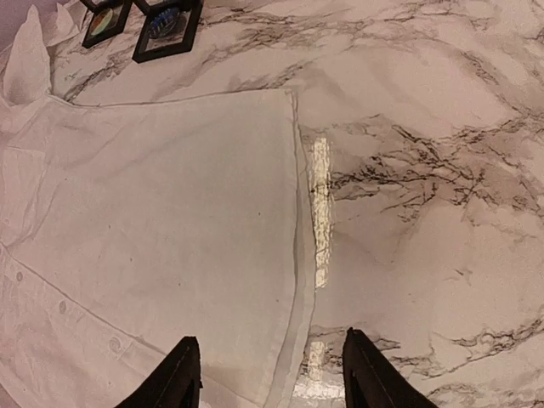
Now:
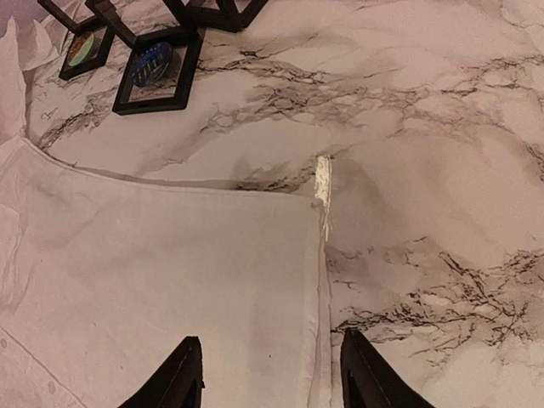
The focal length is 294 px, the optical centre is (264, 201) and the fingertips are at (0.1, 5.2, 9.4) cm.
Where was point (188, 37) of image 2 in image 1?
[191, 2]
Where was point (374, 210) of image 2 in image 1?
[335, 99]
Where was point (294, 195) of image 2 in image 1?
[272, 89]
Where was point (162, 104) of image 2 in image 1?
[173, 49]
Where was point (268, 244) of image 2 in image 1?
[254, 127]
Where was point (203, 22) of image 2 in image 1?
out of view
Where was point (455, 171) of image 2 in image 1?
[398, 69]
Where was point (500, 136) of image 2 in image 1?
[435, 46]
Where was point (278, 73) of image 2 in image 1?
[260, 20]
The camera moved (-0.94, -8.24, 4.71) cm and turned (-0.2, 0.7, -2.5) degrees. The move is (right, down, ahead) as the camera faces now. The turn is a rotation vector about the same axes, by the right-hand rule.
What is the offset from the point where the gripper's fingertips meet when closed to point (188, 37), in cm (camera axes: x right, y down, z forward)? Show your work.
Match in image 1: (191, 2)
Lens distortion: too large to triangulate
Depth by eye ~ 20.8 cm
Right of the camera ~ -6.2 cm
Down from the camera ~ -13.4 cm
Offset = (right, down, depth) - fingertips = (-6.2, -13.4, 20.8) - (0.1, 5.2, 9.4) = (-6.3, -18.6, 11.4) cm
Between the fingers? no
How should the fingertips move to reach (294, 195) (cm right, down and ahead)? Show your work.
Match in image 1: (272, 89)
Lens distortion: small
Corrected for the turn = (272, 89) rotated by (0.2, -0.7, 2.5) degrees = (273, 88)
Shift in y = 88 - 195 = -107 px
Pixels from centre = 88 - 201 = -113 px
Depth = (focal length * move down - pixels from centre * move ahead) / shift = (294 * (-8.24) - (-113) * 4.71) / (-107) = (-2422.56 - (-532.23)) / (-107) = -1890.33 / (-107) = 17.7 cm
Right of the camera = (x - centre x) * depth / focal length = (294 - 264) * 17.7 / 294 = 1.8 cm
Down from the camera = (y - centre y) * depth / focal length = (195 - 201) * 17.7 / 294 = -0.4 cm
Offset = (right, down, depth) - fingertips = (1.8, -0.4, 17.7) - (0.1, 5.2, 9.4) = (1.7, -5.6, 8.3) cm
Between the fingers? no
